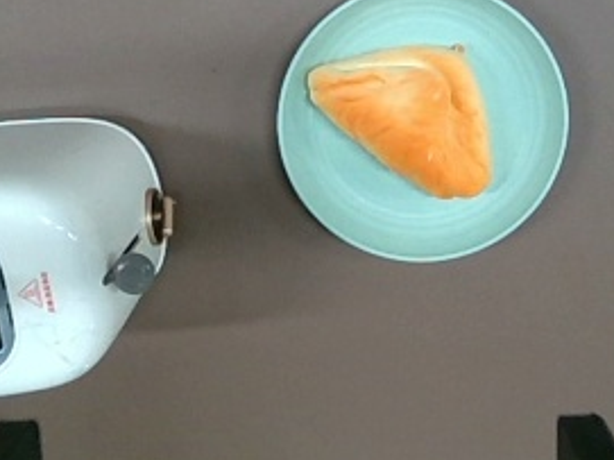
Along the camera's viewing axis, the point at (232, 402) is 71 cm out.
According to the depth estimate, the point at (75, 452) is 73 cm from the camera.
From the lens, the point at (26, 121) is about 62 cm away.
